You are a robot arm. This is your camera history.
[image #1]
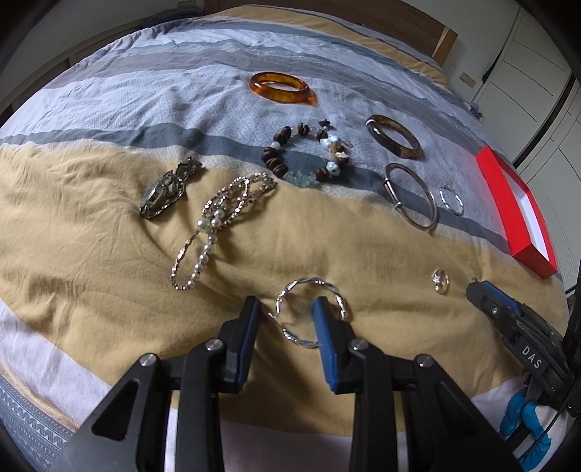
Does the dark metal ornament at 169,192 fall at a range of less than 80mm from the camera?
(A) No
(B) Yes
(A)
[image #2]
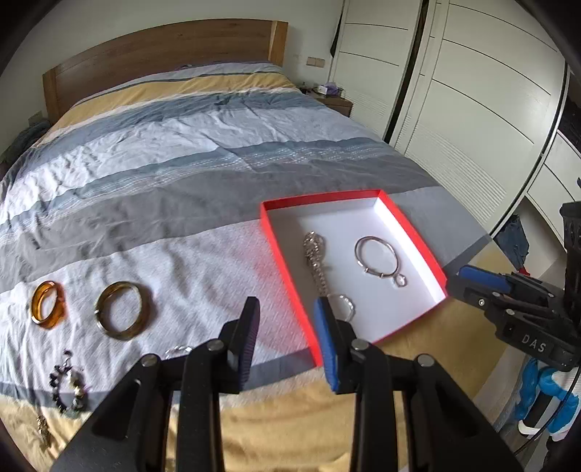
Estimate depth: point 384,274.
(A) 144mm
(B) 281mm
(B)
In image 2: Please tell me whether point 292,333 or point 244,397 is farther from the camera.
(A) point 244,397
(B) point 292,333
(B)
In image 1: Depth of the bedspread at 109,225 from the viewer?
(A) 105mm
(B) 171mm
(A)
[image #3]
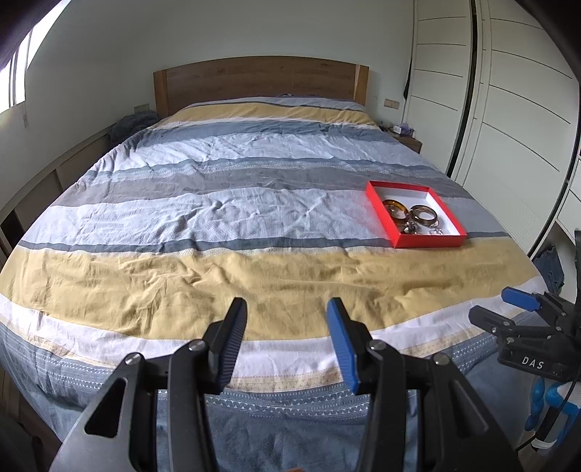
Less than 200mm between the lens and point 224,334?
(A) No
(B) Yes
(B)
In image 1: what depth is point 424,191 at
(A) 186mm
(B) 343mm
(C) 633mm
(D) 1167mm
(A)
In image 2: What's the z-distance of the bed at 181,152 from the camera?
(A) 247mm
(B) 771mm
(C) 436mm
(C)
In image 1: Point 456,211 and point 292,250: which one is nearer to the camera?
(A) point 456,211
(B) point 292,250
(B)
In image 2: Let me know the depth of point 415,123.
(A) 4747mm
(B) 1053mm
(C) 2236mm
(B)
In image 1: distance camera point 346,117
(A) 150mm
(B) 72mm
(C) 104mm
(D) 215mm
(D)
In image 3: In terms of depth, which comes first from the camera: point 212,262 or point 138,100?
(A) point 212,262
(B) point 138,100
(A)
